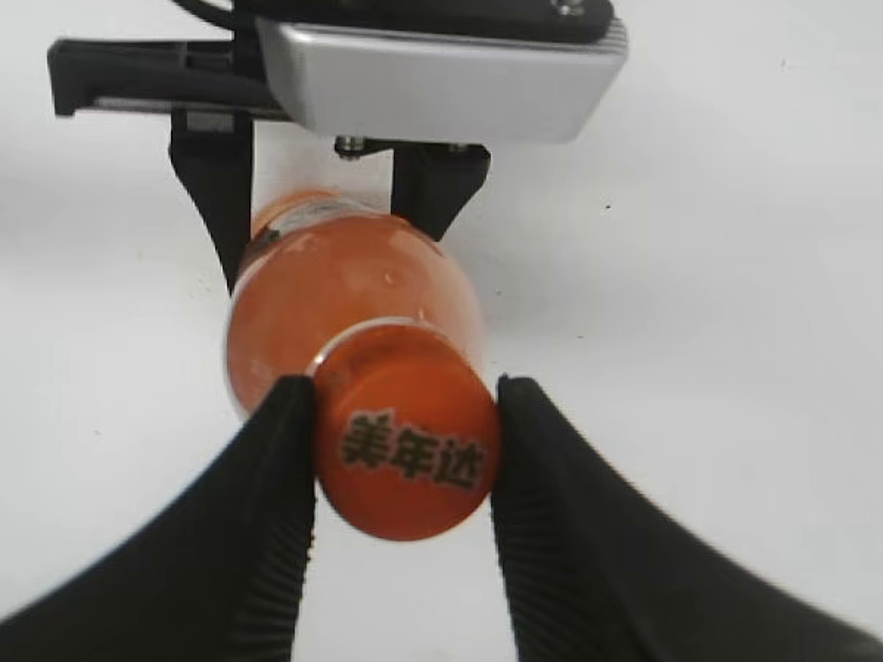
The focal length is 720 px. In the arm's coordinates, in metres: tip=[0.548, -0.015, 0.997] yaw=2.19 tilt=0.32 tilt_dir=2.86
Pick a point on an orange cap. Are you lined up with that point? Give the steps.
Orange cap: pixel (407, 450)
Spot straight below the gripper: (407, 436)
Error right in the picture ≈ -0.005 m
Error up in the picture ≈ 0.006 m
Picture right, in the arm's axes = (cos(yaw), sin(yaw)) = (cos(2.19), sin(2.19)) = (-0.580, 0.814)
Picture up, in the arm's axes = (-sin(yaw), cos(yaw)) = (-0.814, -0.580)
Move = error right * picture right + error up * picture up = -0.005 * (-0.580, 0.814) + 0.006 * (-0.814, -0.580) = (-0.002, -0.008) m
New position = tip + move = (0.548, -0.015) + (-0.002, -0.008) = (0.546, -0.023) m
Length of the move = sqrt((-0.002)^2 + (-0.008)^2) = 0.008 m
Lined up (within 0.02 m)? 0.008 < 0.02, so yes
